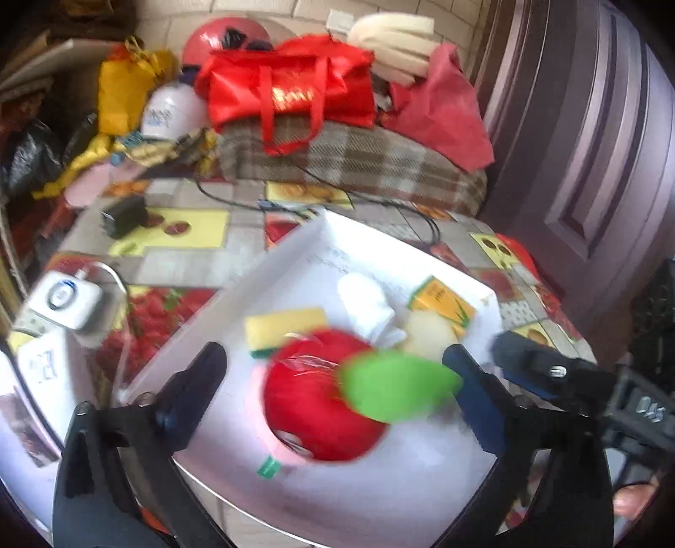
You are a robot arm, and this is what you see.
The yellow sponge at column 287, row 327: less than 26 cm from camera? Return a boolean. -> true
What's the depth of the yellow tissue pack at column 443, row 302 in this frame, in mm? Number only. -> 258
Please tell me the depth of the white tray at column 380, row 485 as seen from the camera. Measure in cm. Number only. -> 13.2
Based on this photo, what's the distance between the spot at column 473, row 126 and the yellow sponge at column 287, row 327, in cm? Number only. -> 65.4
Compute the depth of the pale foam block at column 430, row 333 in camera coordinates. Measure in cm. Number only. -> 22.1
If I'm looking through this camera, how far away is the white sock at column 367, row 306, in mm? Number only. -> 217
